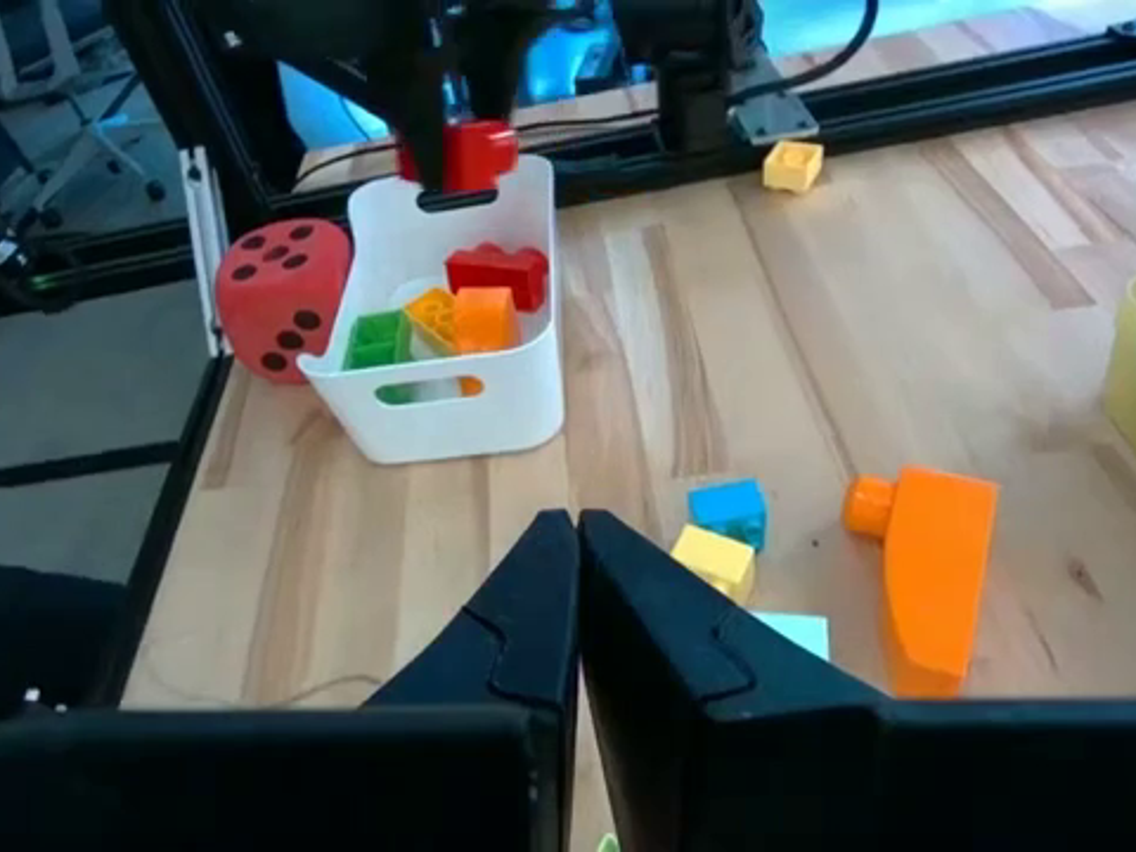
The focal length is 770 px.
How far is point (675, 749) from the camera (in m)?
0.068
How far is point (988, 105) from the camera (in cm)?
55.5
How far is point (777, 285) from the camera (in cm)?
49.1
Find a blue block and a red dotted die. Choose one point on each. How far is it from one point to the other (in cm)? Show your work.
Blue block: at (730, 507), depth ~ 34.7 cm
Red dotted die: at (285, 289), depth ~ 46.2 cm
Difference across the image ~ 26.2 cm
Depth difference = 46.2 - 34.7 = 11.5 cm
Total distance = sqrt(difference across the image**2 + depth difference**2) = sqrt(26.2**2 + 11.5**2) = 28.6 cm
